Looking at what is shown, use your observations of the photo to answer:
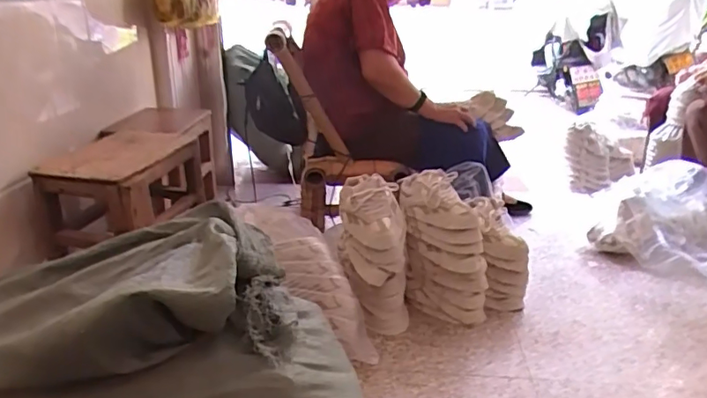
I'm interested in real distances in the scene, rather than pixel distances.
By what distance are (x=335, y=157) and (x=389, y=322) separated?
47.9 cm

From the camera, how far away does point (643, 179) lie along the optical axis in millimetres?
1986

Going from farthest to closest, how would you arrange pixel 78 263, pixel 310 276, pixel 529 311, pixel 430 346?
pixel 529 311, pixel 430 346, pixel 310 276, pixel 78 263

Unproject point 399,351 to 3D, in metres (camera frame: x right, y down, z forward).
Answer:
(0.112, 0.371, 1.316)

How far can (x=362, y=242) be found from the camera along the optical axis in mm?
1301

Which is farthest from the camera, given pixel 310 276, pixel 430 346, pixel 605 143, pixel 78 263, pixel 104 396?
pixel 605 143

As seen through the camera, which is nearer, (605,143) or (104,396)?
(104,396)

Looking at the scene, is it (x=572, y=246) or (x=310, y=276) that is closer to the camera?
(x=310, y=276)

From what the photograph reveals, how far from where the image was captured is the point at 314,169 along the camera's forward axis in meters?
1.51

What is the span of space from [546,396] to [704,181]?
3.786ft

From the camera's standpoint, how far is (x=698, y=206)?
1.83m

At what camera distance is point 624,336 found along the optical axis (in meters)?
1.43

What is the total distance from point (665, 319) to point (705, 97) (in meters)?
1.01

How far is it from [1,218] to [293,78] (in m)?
0.68

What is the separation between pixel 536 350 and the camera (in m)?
1.34

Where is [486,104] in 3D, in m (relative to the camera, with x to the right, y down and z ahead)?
(0.453, -0.323, 1.853)

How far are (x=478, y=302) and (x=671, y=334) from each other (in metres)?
0.54

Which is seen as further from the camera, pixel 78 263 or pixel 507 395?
pixel 507 395

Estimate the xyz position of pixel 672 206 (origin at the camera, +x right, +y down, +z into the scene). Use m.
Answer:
(1.093, 0.026, 1.863)

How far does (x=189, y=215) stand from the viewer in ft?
3.11

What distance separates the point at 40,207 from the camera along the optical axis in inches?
45.24

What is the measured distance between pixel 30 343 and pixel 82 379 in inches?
3.37

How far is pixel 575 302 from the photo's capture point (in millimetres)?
1562
